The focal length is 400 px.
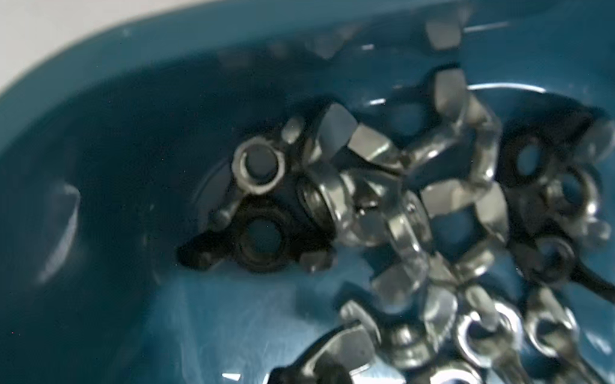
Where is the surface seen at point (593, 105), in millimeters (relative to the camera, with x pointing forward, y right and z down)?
(108, 78, -22)

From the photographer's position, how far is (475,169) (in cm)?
11.0

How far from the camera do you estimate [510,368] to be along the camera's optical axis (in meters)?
0.12

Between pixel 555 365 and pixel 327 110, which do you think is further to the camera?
pixel 555 365

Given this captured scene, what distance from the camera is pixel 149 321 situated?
0.12 m

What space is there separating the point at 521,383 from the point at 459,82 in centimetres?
8.6

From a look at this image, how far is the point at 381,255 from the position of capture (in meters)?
0.12

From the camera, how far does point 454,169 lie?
0.11 m

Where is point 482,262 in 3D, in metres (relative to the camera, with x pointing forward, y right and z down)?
(0.115, 0.049, 0.018)

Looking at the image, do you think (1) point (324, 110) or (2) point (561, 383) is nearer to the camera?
(1) point (324, 110)

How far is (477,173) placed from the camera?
0.11 m

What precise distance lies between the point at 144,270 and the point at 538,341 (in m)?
0.12

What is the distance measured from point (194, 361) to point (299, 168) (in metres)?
0.07

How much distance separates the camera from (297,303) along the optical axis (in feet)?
0.41

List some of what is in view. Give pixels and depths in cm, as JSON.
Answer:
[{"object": "silver wing nut", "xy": [352, 343], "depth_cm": 11.8}]

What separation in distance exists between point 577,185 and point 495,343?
4.9 cm

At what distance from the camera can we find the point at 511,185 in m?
0.11
